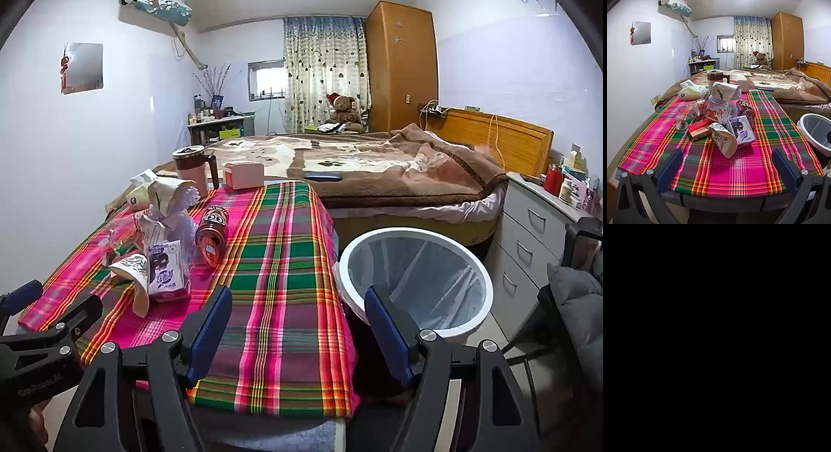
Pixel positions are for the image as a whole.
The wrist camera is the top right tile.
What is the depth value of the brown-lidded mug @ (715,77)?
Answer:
around 51.0 cm
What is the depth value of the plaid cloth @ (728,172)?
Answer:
around 18.8 cm
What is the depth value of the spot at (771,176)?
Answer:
around 16.2 cm
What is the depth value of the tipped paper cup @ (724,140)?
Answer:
around 23.2 cm
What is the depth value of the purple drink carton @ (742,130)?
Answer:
around 24.1 cm
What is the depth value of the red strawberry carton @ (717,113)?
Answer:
around 29.2 cm
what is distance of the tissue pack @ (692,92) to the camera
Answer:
around 52.3 cm
